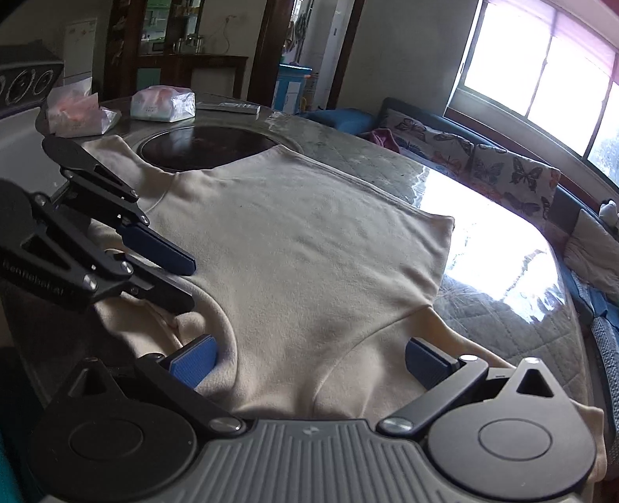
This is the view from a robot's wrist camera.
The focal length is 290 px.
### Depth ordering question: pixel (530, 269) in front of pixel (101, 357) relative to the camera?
No

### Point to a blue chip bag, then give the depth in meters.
No blue chip bag in this image

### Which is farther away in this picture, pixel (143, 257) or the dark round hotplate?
dark round hotplate

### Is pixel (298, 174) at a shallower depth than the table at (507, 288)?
No

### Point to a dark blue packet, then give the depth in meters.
No dark blue packet in this image

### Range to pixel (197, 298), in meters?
0.166

